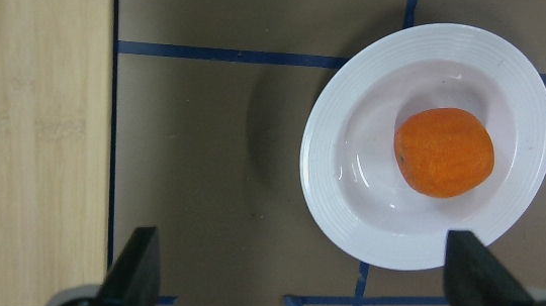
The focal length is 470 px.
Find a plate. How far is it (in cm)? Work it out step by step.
Position in the image: (423, 68)
Opposite edges: (306, 200), (545, 90)
Span in pixels = √((545 - 306)² + (200 - 90)²) = 263 px
Actual span ≈ 21.8 cm
Depth = focal length × actual span / span in pixels = 470 × 21.8 / 263 = 39.0 cm
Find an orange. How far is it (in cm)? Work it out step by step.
Position in the image: (443, 148)
Opposite edges: (400, 167), (489, 137)
Span in pixels = √((489 - 400)² + (167 - 137)²) = 94 px
Actual span ≈ 7.1 cm
Depth = focal length × actual span / span in pixels = 470 × 7.1 / 94 = 35.5 cm
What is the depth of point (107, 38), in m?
0.358
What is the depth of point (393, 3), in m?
0.387
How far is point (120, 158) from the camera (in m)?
0.394
